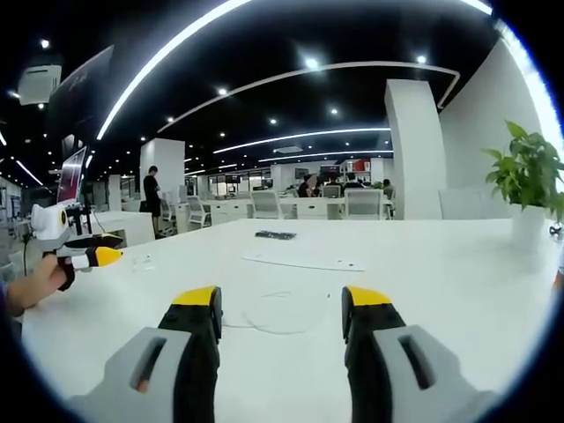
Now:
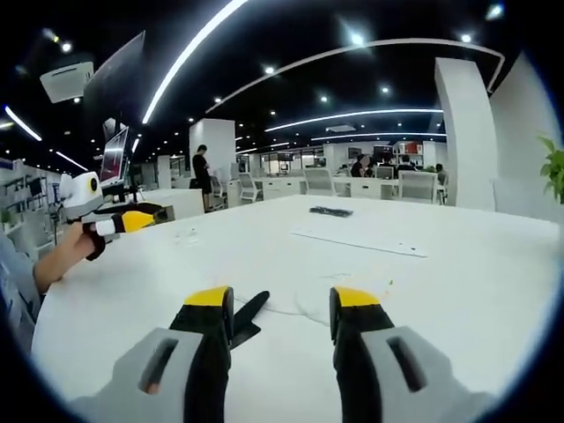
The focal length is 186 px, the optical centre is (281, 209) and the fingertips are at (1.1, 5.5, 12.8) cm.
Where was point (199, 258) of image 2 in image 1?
[157, 284]
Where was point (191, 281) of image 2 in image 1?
[150, 305]
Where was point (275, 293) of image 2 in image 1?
[227, 311]
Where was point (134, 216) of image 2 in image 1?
[105, 252]
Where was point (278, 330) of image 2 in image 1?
[233, 340]
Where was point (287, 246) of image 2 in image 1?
[235, 270]
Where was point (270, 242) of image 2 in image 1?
[219, 267]
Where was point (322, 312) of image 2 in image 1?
[270, 324]
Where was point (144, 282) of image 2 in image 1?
[111, 308]
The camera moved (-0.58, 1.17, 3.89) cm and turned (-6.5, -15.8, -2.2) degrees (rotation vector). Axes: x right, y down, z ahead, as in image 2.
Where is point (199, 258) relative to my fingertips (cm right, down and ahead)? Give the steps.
Same point in image 1: (157, 284)
Lens distortion: too large to triangulate
Depth by eye ≈ 31.7 cm
Right of the camera ≈ -15.3 cm
Down from the camera ≈ 9.3 cm
Offset = (right, down, depth) - fingertips = (-15.3, 9.3, 31.7) - (1.1, 5.5, 12.8) = (-16.4, 3.8, 18.9) cm
Is that point where the fingertips would close? no
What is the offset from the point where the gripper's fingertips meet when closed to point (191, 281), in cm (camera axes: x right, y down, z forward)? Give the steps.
Same point in image 1: (150, 305)
Lens distortion: too large to triangulate
Depth by eye ≈ 23.6 cm
Right of the camera ≈ -13.1 cm
Down from the camera ≈ 10.7 cm
Offset = (right, down, depth) - fingertips = (-13.1, 10.7, 23.6) - (1.1, 5.5, 12.8) = (-14.2, 5.2, 10.8) cm
Is that point where the fingertips would close? no
